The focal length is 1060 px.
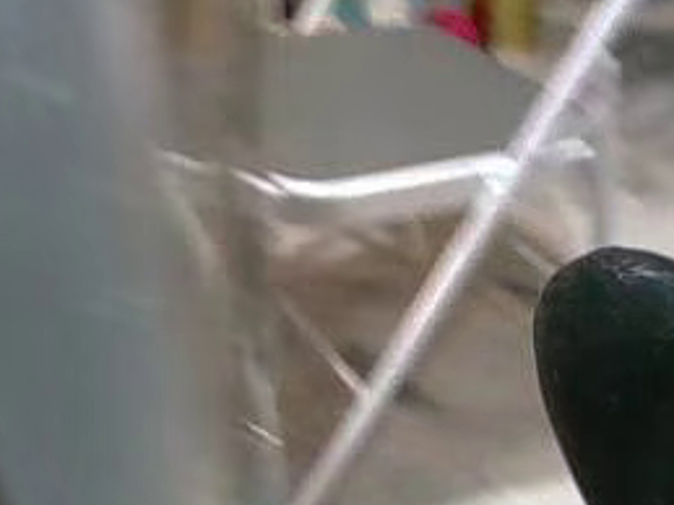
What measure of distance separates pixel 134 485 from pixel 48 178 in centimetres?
3.8

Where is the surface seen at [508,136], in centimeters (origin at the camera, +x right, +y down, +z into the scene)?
(15.3, -10.7, 101.3)

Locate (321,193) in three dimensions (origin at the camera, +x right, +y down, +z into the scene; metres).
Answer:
(-0.016, -0.052, 0.943)

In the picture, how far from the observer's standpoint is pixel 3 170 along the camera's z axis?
9.4 centimetres

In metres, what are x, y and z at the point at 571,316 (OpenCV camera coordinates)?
(0.020, 0.006, 0.100)

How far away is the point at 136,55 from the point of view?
93mm

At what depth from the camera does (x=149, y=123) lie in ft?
0.318

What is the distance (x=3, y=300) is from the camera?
0.332 ft

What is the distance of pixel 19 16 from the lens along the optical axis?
0.088 meters

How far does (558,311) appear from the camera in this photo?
10.3 cm

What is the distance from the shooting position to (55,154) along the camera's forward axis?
0.094 metres

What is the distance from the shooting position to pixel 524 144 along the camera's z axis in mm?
978

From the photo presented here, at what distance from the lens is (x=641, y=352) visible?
3.49 inches
